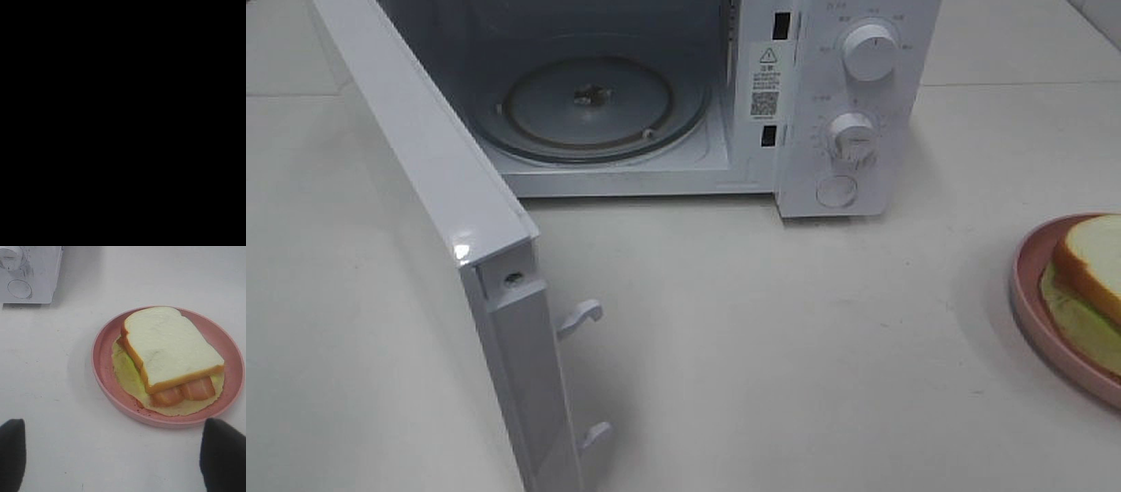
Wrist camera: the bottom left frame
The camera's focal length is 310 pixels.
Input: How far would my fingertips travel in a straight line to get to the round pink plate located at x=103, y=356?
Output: About 33.9 centimetres.
